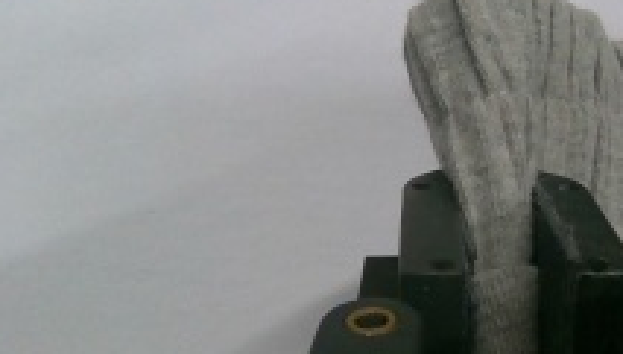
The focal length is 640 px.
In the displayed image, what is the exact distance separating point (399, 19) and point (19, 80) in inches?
4.62

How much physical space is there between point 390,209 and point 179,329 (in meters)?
0.066

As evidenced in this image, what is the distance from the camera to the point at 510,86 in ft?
0.426

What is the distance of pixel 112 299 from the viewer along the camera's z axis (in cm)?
15.9

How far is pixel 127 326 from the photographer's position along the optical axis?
15.6 centimetres

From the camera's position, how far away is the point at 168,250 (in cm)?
16.7

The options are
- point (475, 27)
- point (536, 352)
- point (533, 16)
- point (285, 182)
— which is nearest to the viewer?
point (536, 352)

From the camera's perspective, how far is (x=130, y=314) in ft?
0.517

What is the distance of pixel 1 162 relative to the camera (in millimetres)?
173

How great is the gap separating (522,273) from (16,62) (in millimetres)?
153

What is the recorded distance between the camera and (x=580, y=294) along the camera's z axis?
74 mm

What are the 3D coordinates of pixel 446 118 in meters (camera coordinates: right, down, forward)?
(0.027, -0.012, 0.125)

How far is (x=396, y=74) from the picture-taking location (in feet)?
0.689

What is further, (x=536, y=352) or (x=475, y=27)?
(x=475, y=27)

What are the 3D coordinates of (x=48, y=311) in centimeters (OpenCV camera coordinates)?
(-5.9, 3.1, 15.6)

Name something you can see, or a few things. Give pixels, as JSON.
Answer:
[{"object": "waistband", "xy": [563, 95]}]

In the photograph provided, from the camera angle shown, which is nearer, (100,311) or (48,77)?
(100,311)

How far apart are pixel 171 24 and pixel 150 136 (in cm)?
4.1
